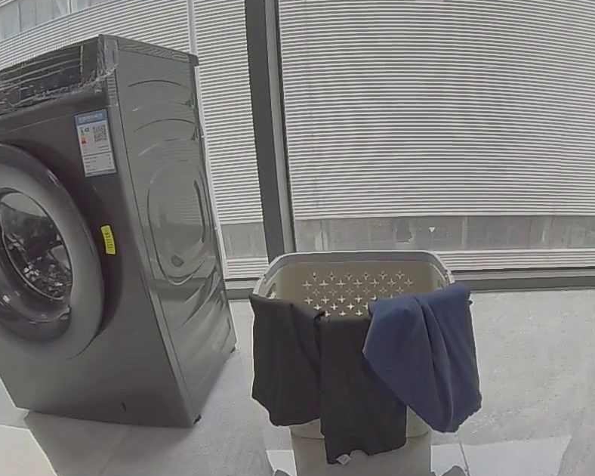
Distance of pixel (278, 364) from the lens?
681 millimeters

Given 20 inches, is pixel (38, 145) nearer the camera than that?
no

